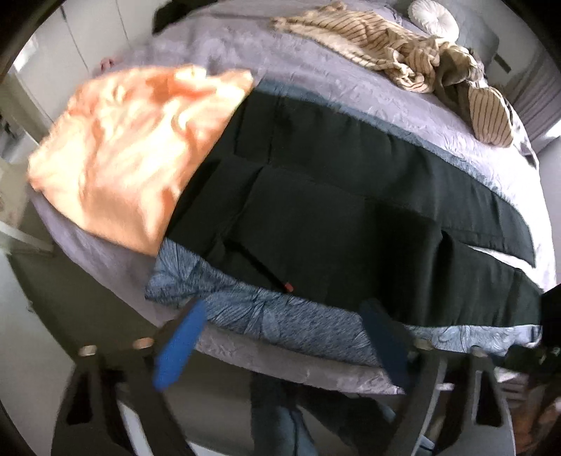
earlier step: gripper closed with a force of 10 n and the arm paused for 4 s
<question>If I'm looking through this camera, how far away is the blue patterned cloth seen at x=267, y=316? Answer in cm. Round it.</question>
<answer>21</answer>
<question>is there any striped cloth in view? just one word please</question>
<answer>yes</answer>
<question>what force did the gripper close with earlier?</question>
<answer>it closed with a force of 10 n.</answer>
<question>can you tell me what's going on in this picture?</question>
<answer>a gripper is held over a bed with a black garment spread out on it, along with orange, striped and blue patterned cloths.</answer>
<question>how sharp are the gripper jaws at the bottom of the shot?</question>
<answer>pretty blurry</answer>
